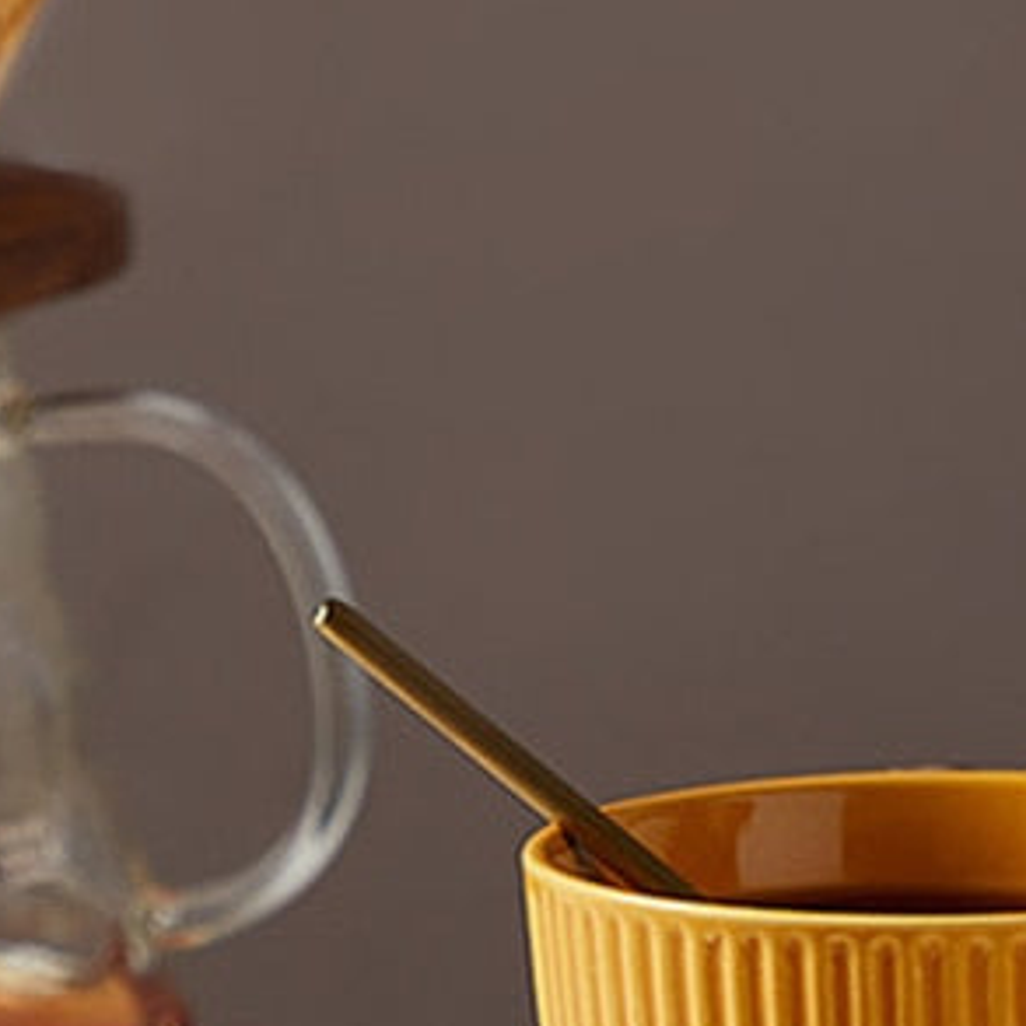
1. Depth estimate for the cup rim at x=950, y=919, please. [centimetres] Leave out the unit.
68.3
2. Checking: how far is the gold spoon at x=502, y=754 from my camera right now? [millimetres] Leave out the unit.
709
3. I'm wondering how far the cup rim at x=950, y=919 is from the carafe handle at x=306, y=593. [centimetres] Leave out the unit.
21.5
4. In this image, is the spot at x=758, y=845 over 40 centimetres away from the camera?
Yep
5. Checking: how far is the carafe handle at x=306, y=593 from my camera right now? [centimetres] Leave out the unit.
87.5
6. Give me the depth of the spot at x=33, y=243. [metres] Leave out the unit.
0.855
